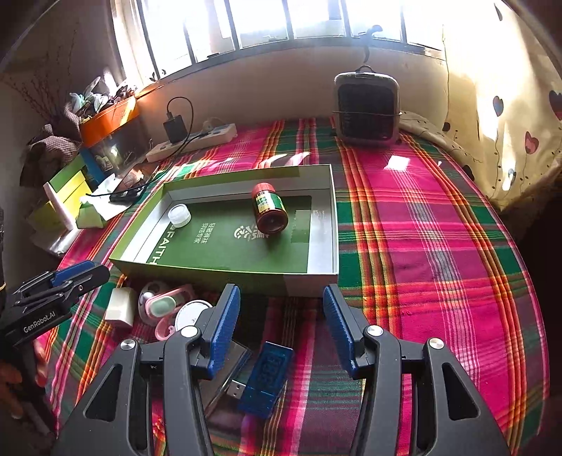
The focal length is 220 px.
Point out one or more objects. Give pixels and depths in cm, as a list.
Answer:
- blue translucent USB stick (269, 374): 12.1 cm
- shallow green-lined cardboard tray (225, 272): 15.8 cm
- small white plastic cap (180, 215): 25.2 cm

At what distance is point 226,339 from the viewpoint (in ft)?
0.281

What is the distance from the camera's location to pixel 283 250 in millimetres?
207

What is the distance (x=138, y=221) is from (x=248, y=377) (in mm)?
231

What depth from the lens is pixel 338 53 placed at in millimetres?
361

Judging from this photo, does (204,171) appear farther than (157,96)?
No

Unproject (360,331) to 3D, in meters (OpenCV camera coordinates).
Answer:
(0.032, 0.038, 0.076)

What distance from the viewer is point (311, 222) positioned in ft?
0.745

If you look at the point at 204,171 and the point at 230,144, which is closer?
the point at 204,171

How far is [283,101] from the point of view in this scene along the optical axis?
0.481 metres

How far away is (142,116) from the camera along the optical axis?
547mm

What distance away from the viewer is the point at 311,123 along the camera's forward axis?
0.462 m

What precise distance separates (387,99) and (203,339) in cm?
38.3

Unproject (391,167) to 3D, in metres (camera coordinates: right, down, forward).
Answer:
(0.171, -0.104, 0.286)

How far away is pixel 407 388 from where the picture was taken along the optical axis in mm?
102

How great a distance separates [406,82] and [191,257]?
1.930 feet

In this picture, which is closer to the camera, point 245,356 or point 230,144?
point 245,356

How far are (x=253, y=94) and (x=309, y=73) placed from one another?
0.510 ft
